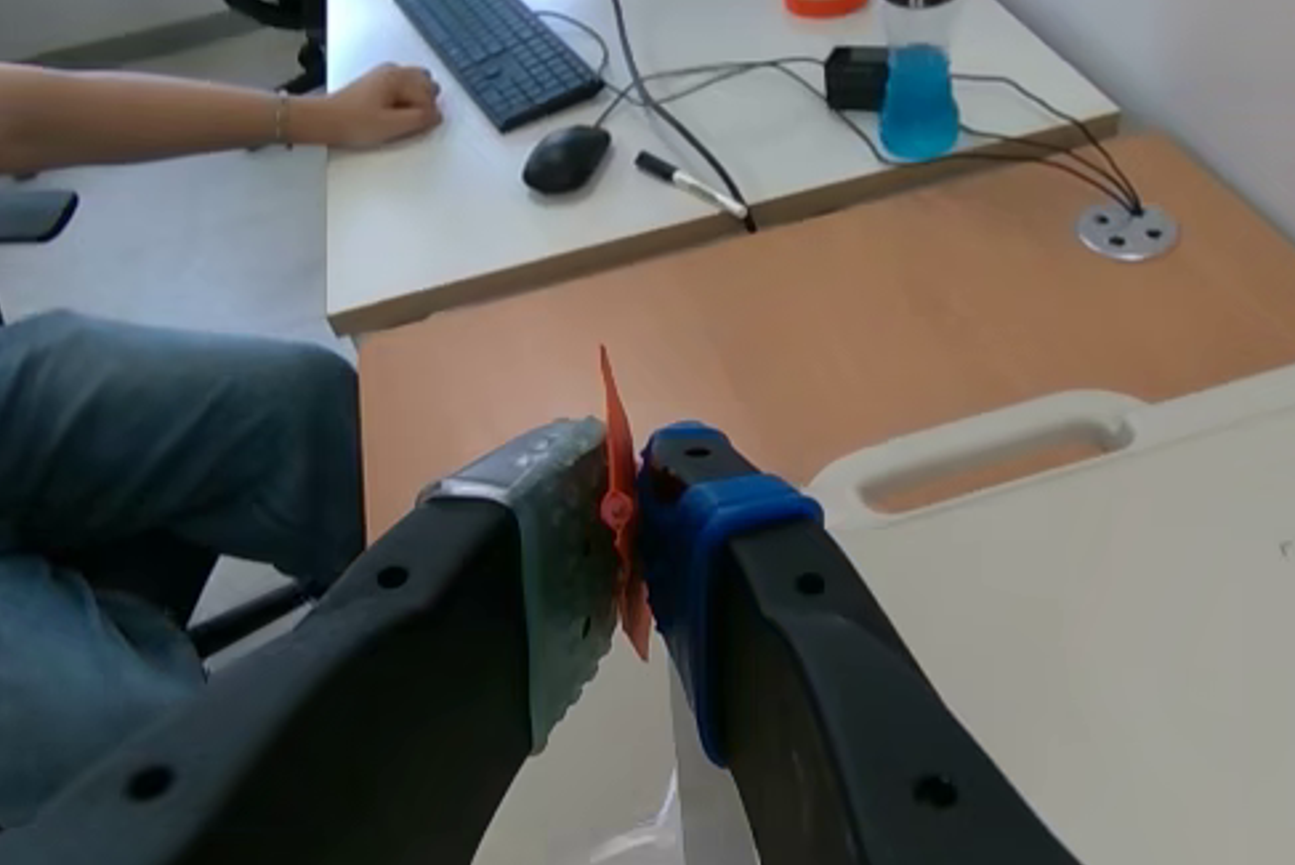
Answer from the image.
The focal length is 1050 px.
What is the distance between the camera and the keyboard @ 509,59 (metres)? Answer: 1.061 m
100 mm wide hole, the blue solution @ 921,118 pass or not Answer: yes
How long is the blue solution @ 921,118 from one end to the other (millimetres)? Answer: 89 mm
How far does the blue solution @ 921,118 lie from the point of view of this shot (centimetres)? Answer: 86.9 cm
